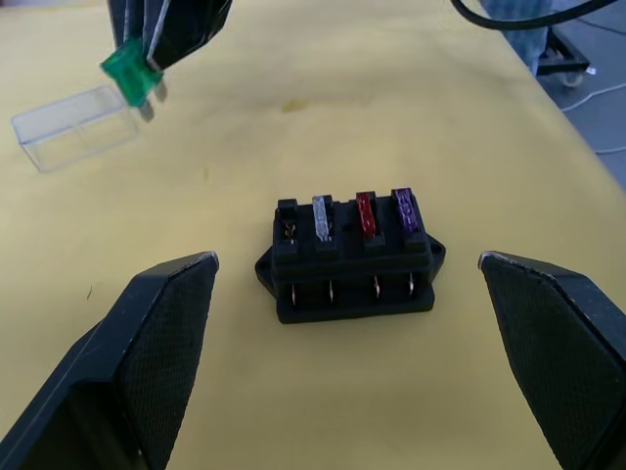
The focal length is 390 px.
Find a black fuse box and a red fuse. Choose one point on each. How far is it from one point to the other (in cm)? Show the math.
Black fuse box: pixel (370, 266), depth ≈ 14.4 cm
Red fuse: pixel (368, 222), depth ≈ 14.1 cm
Offset across the image ≈ 1.6 cm
Depth offset = 14.4 - 14.1 = 0.3 cm
Distance = sqrt(offset across the image^2 + depth offset^2) = sqrt(1.6^2 + 0.3^2) = 1.6 cm
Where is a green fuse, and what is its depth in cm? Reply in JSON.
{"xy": [124, 66], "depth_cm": 12.2}
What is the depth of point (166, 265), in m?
0.09
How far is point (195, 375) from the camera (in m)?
0.09
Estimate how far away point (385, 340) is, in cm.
14.9
